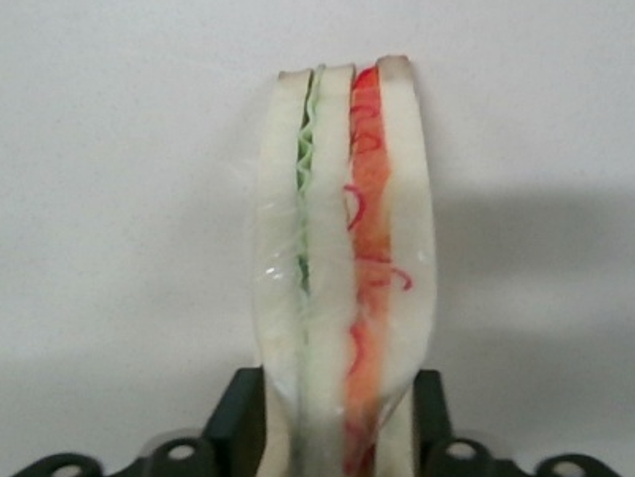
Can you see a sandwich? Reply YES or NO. YES.
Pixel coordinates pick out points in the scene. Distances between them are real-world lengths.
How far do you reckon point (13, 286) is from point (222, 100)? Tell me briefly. It comes to 10.4 cm.
